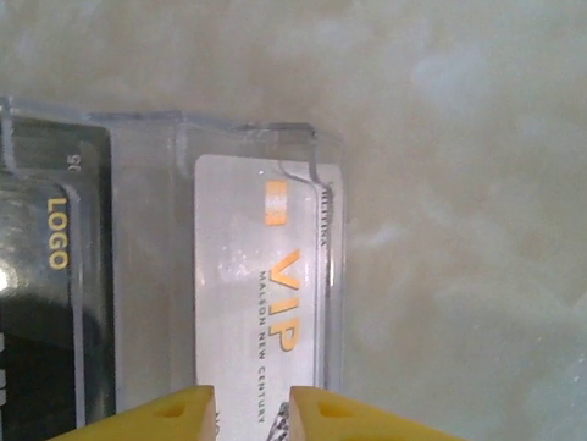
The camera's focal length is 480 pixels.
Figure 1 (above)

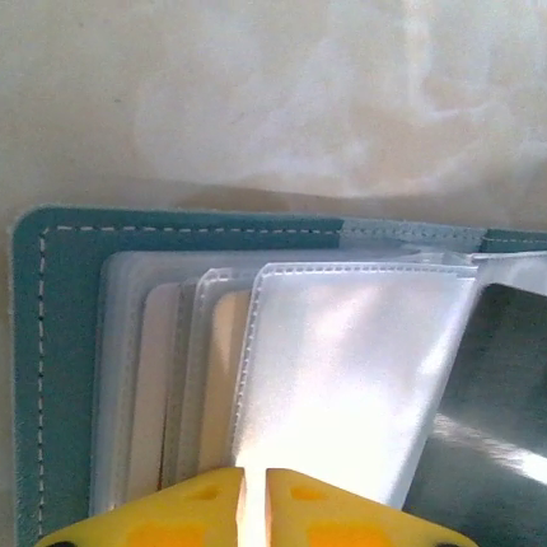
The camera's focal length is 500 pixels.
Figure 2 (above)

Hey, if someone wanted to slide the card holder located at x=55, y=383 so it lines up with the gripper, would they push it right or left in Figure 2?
right

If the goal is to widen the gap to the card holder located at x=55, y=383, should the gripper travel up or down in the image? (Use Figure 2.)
down

